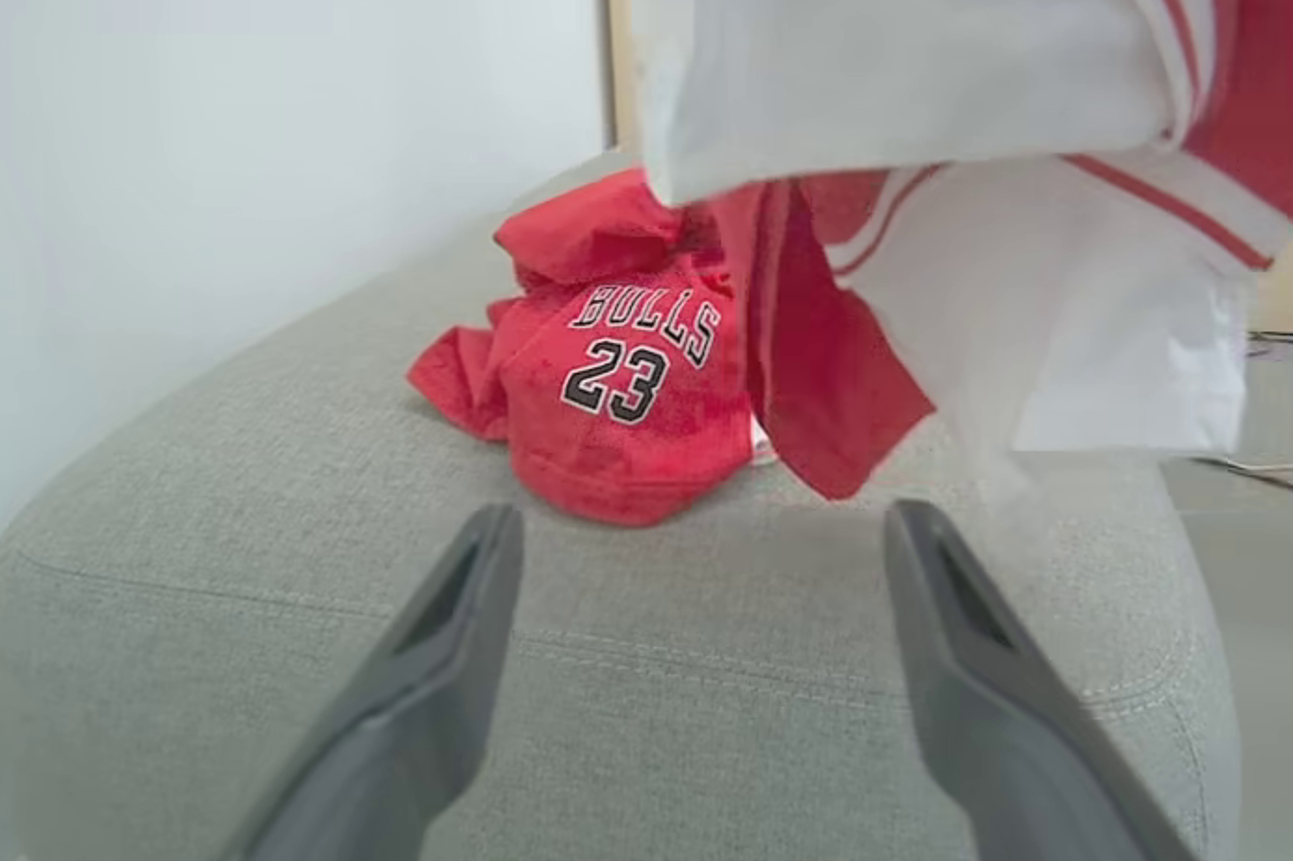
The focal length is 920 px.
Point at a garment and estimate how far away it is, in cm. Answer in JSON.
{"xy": [595, 379], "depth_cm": 35.2}
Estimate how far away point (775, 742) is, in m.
0.310
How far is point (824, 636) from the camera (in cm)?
32.1
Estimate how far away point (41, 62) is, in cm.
49.5
